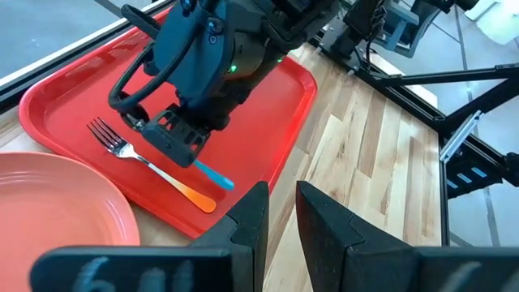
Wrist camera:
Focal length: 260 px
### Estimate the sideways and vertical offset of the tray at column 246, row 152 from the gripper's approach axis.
Left 37 millimetres, down 107 millimetres

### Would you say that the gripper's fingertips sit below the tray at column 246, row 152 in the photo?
Yes

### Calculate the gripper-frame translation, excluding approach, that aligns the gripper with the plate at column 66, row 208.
Left 241 millimetres, down 115 millimetres

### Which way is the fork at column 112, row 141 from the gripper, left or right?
Left

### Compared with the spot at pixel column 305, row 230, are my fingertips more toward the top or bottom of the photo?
Top

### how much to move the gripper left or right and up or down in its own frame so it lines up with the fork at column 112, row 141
Left 221 millimetres, down 61 millimetres

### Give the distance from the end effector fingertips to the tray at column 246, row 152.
About 346 millimetres

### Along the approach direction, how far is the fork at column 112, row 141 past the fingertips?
About 252 millimetres

